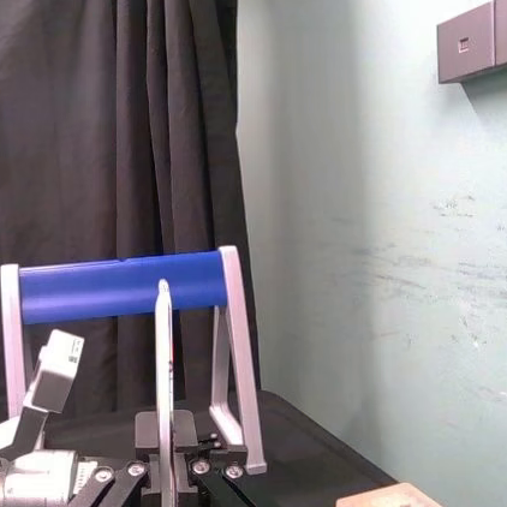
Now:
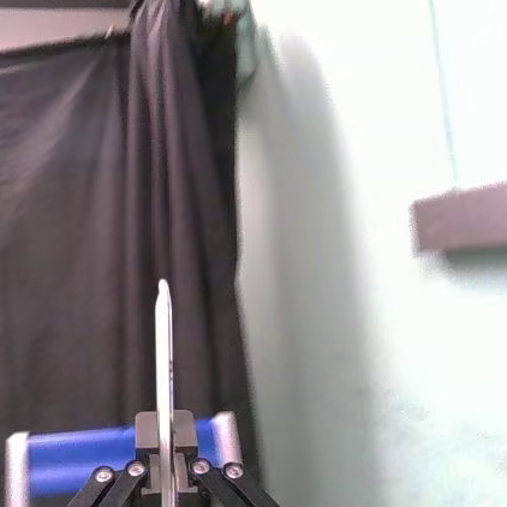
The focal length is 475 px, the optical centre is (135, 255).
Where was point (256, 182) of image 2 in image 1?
[255, 46]
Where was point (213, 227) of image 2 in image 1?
[212, 77]
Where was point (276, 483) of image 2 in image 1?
[263, 357]
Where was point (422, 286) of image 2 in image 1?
[437, 127]
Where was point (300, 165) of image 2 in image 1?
[308, 16]
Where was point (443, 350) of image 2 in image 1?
[454, 192]
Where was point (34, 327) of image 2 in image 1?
[19, 202]
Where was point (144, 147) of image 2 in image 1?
out of view
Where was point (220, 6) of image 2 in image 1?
out of view
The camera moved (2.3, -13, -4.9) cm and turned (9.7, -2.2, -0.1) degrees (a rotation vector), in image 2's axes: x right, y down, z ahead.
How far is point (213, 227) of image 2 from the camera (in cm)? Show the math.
In image 1: (212, 77)
Lens distortion: small
Corrected for the turn = (212, 77) rotated by (-9.7, 2.2, 0.1) degrees = (227, 163)
Parallax in y = 163 - 227 = -64 px
Pixels from centre = 163 - 255 = -92 px
Depth = (focal length * move down - pixels from centre * move ahead) / parallax = (475 * (-13) - (-92) * (-4.9)) / (-64) = (-6175 - 450.8) / (-64) = -6625.8 / (-64) = 103.5 cm
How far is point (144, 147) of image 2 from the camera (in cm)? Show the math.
In image 1: out of view, so can't triangulate
Depth by eye ≈ 119.1 cm
